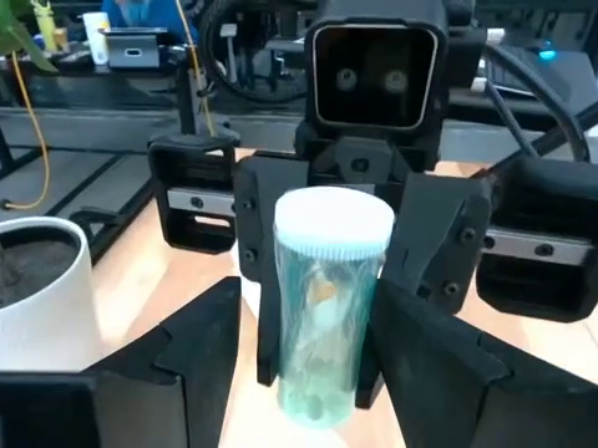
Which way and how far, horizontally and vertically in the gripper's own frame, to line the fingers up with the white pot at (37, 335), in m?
Go 0.193m to the left and 0.131m down.

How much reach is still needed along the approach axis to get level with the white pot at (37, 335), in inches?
Roughly 6.7in ahead of the tips.

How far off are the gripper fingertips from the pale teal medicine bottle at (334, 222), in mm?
I estimate 31mm.

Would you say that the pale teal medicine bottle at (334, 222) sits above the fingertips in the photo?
Yes.

